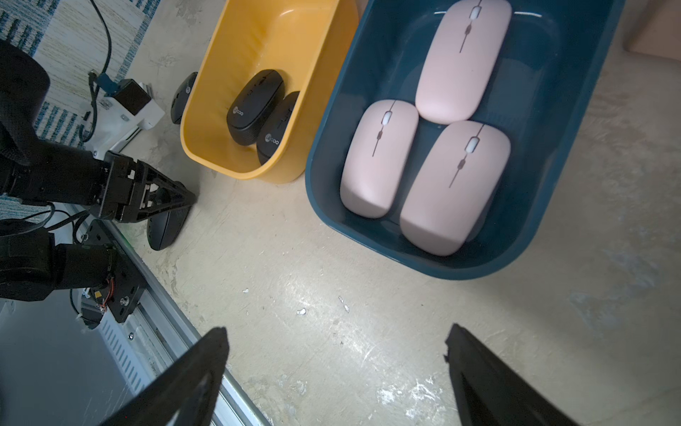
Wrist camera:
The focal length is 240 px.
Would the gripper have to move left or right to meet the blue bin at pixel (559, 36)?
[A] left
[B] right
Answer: B
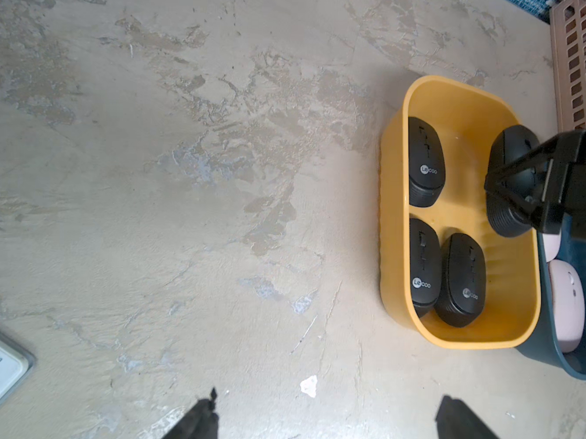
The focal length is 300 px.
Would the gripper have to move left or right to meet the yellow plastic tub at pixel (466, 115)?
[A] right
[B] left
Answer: A
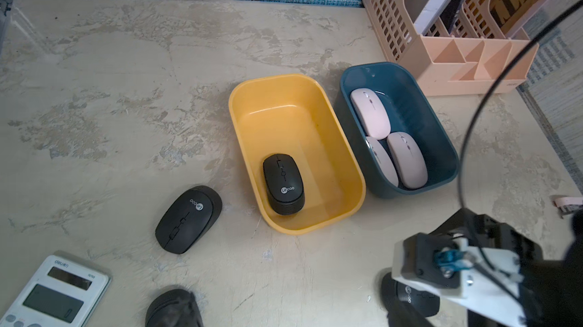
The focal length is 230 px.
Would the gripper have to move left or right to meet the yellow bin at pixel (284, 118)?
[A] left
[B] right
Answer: A
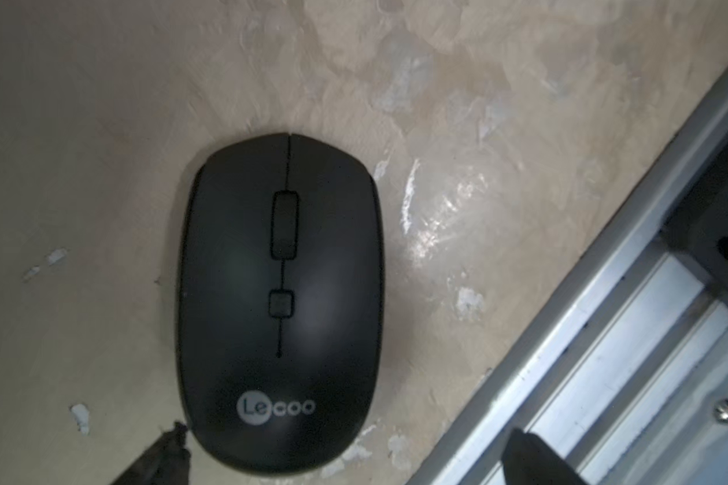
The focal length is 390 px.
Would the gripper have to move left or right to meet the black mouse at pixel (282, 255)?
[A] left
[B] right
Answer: A
